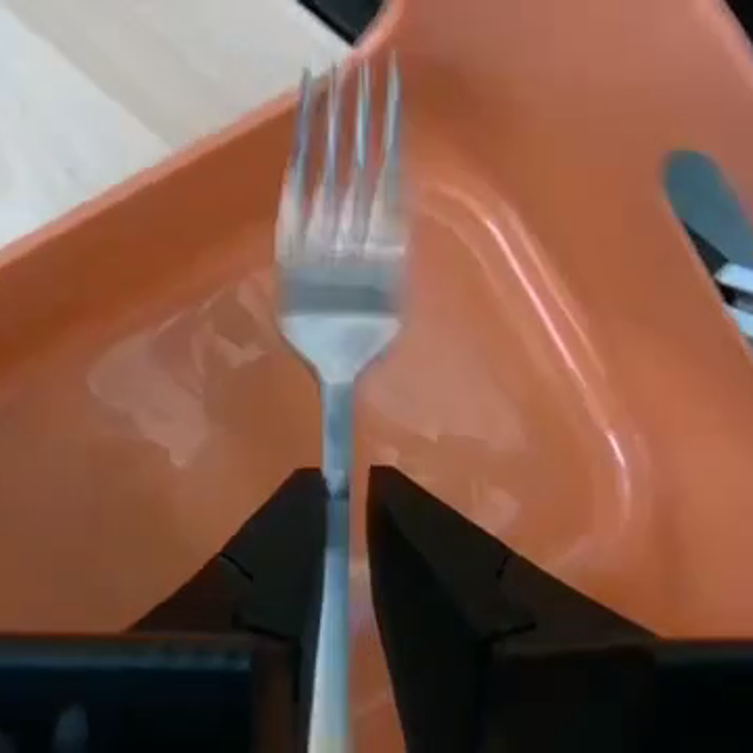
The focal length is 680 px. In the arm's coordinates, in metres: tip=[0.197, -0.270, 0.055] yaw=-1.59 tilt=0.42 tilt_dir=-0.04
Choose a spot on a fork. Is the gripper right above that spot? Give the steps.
Fork: pixel (358, 321)
Going straight down, the gripper lands at: (329, 476)
Gap right in the image ~ 0.000 m
Gap up in the image ~ 0.029 m
Image right, in the arm's axes = (cos(yaw), sin(yaw)) = (cos(-1.59), sin(-1.59)) = (-0.019, -1.000)
Image up, in the arm's axes = (-sin(yaw), cos(yaw)) = (1.000, -0.019)
Move = gap right * image right + gap up * image up = 0.000 * (-0.019, -1.000) + 0.029 * (1.000, -0.019) = (0.029, -0.001) m
Target = tip + move = (0.197, -0.270) + (0.029, -0.001) = (0.226, -0.271) m
Distance to move = sqrt(0.029**2 + (-0.001)**2) = 0.029 m
Lined up (within 0.02 m)? 0.029 >= 0.02, so no
